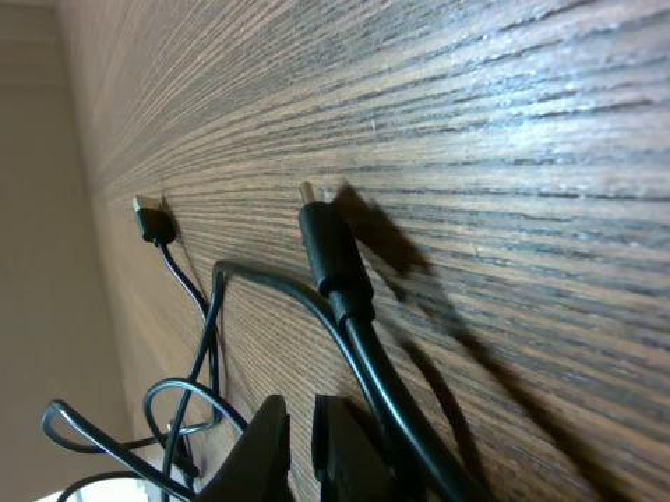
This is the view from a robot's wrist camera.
Q: How much larger is the depth of point 87,405 than that of point 373,453?
A: Roughly 0.565 meters.
Q: I'm wondering how far point 445,74 is from point 429,151.
A: I'd say 0.010 meters.
Q: Relative to the camera, is point 445,74 nearer than point 30,232? (yes/no)
A: yes
Q: Please report the distance between the lens and point 360,322.
A: 0.069 meters from the camera.
Q: Estimate the camera's range to point 429,151.
A: Looks like 0.061 meters.
Q: Measure point 318,46 to point 373,453, straight line.
A: I get 0.067 meters.
Q: Could you estimate how far point 318,46 is from the camera?
A: Close to 0.078 meters.
Q: Please estimate how far point 87,405 lies from point 360,322.
A: It's about 0.702 meters.
